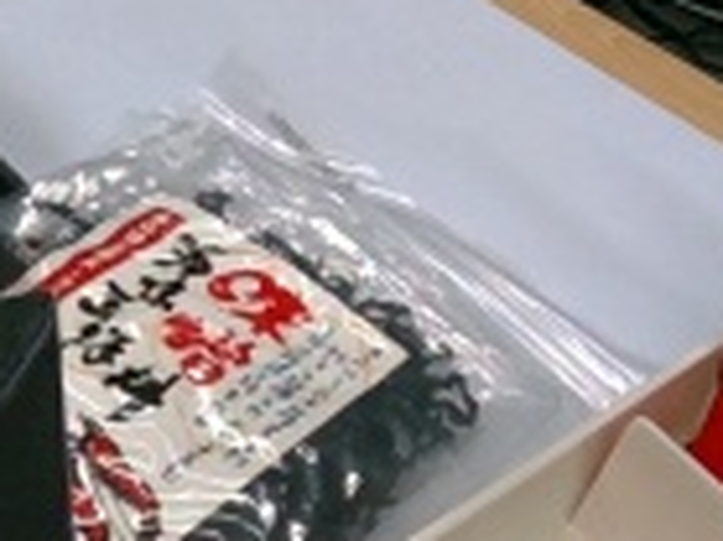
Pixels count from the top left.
Operator: Where along the depth axis is point (143, 54), counting from the camera?
Options: 21.0 centimeters | 44.4 centimeters
Robot: 44.4 centimeters
Operator: Farther one, point (564, 13) or point (226, 23)?
Options: point (226, 23) | point (564, 13)
Robot: point (564, 13)
Operator: What depth would a depth sensor at the camera report for point (184, 143)?
Options: 4.2 centimeters | 19.1 centimeters | 9.0 centimeters | 40.8 centimeters
Robot: 40.8 centimeters
Operator: the depth at point (678, 215)?
Options: 42.6 centimeters | 5.5 centimeters | 10.8 centimeters | 21.5 centimeters
Robot: 42.6 centimeters
Operator: Depth of point (351, 382) from the viewer?
Options: 31.1 centimeters | 311.3 centimeters | 144.5 centimeters | 67.1 centimeters
Robot: 31.1 centimeters
Operator: Depth reading at point (387, 127)?
Options: 23.4 centimeters | 43.5 centimeters
Robot: 43.5 centimeters
Operator: If you measured straight from point (184, 143) to point (387, 127) with a ruler, what would you get?
Options: 29.5 centimeters | 15.3 centimeters | 7.9 centimeters
Robot: 7.9 centimeters
